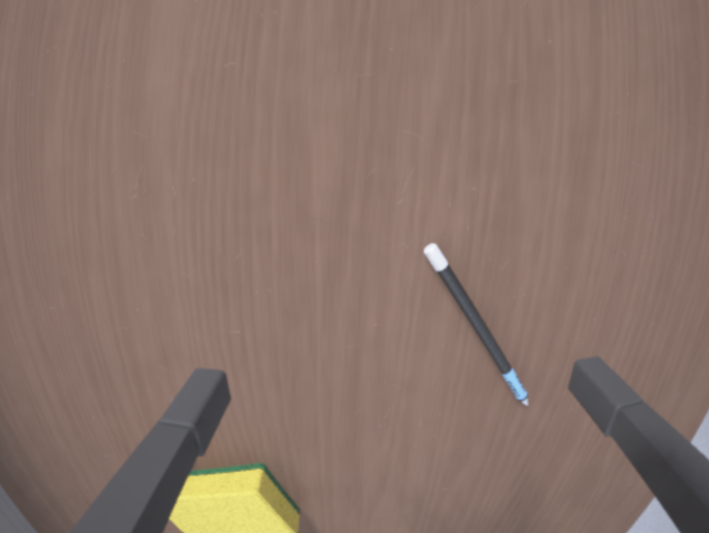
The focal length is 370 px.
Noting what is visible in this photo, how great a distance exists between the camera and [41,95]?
16.8cm

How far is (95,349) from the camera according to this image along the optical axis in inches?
9.00

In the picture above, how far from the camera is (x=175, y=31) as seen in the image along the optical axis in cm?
16.3

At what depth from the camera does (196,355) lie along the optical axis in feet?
0.75

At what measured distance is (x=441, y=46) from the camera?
169 mm

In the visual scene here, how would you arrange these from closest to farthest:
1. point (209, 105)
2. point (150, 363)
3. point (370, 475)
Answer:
point (209, 105) < point (150, 363) < point (370, 475)

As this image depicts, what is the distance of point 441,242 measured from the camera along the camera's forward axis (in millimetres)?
205

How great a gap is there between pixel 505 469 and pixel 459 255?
0.21 meters

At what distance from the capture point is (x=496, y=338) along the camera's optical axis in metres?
0.23

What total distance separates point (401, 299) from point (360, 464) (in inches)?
5.64

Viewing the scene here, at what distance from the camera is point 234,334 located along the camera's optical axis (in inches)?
8.76

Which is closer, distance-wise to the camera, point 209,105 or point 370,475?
point 209,105

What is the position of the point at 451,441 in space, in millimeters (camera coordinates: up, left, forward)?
(-134, -72, 256)

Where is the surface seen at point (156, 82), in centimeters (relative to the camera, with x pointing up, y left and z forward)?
(10.1, 11.4, 17.2)

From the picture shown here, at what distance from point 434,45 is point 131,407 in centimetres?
32.6

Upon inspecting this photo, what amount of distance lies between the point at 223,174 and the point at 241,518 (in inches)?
10.18

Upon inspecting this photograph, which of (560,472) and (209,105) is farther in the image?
(560,472)
